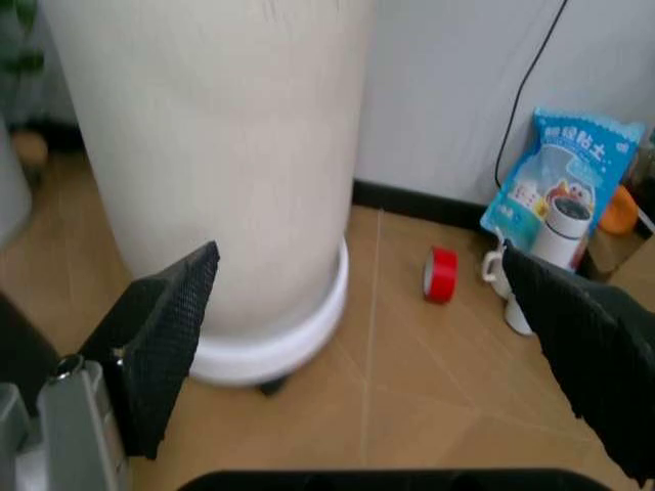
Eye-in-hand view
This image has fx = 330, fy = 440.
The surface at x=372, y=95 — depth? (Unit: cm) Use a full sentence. Looking through the camera, the surface at x=372, y=95 is about 83.8 centimeters away.
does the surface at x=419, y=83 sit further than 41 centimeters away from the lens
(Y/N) Y
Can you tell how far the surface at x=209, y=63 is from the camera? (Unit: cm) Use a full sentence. The distance from the camera to the surface at x=209, y=63 is 30.9 centimeters.
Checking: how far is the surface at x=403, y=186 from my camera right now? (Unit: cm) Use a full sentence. From the viewpoint of this photo, the surface at x=403, y=186 is 93.1 centimeters away.
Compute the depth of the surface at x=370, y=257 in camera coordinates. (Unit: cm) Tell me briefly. The surface at x=370, y=257 sits 83.9 centimeters from the camera.
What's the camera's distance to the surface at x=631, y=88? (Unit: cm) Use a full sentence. Along the camera's viewing axis, the surface at x=631, y=88 is 71.7 centimeters out.
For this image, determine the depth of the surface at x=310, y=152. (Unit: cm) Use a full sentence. The distance between the camera and the surface at x=310, y=152 comes out to 39.8 centimeters.
